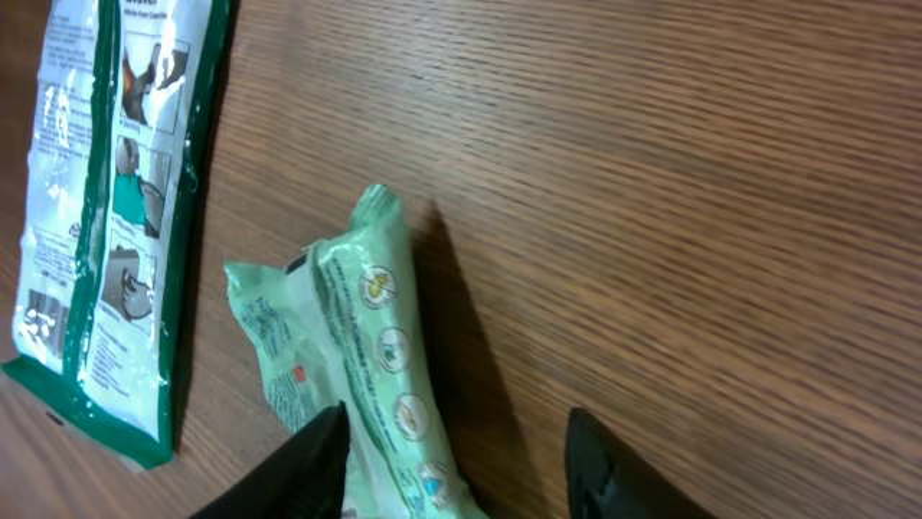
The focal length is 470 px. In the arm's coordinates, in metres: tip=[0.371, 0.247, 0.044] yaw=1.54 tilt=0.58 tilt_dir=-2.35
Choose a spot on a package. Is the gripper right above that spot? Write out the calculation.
Package: at (324, 310)
Where the gripper would land: (535, 364)
Error right in the picture ≈ -0.058 m
Error up in the picture ≈ 0.017 m
Picture right, in the arm's axes = (cos(yaw), sin(yaw)) = (cos(1.54), sin(1.54)) = (0.031, 1.000)
Picture up, in the arm's axes = (-sin(yaw), cos(yaw)) = (-1.000, 0.031)
Move = error right * picture right + error up * picture up = -0.058 * (0.031, 1.000) + 0.017 * (-1.000, 0.031) = (-0.019, -0.057) m
Target = tip + move = (0.371, 0.247) + (-0.019, -0.057) = (0.352, 0.190) m
Distance to move = sqrt((-0.019)^2 + (-0.057)^2) = 0.060 m
Lined up (within 0.02 m)? 0.060 >= 0.02, so no
